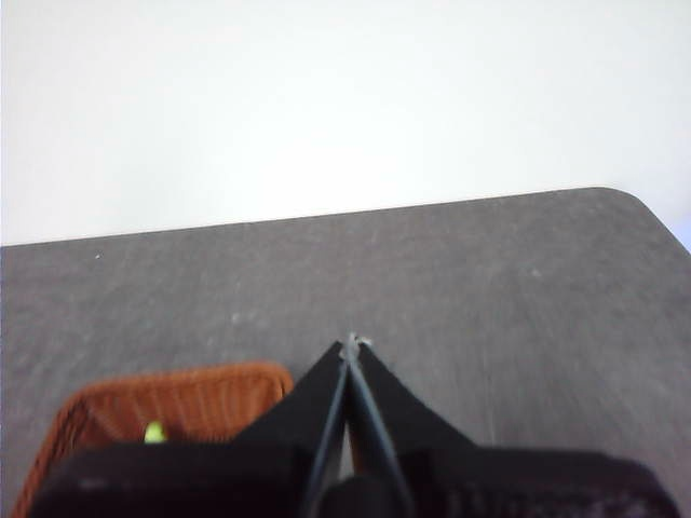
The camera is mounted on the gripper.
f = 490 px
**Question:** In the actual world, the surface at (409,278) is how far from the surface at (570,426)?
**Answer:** They're about 23.3 centimeters apart.

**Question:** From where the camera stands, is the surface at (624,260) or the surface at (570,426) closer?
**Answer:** The surface at (570,426) is closest.

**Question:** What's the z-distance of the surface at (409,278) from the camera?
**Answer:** Close to 58.1 centimeters.

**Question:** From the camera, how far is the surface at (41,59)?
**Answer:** 54.2 centimeters, roughly.

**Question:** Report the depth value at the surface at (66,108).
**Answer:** About 57.7 centimeters.

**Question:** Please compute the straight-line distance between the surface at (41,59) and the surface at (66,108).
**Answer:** That's roughly 5.7 centimeters.

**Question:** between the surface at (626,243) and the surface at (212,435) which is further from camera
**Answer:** That's the surface at (626,243).

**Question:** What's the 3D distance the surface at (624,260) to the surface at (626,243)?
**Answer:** Approximately 3.7 centimeters.

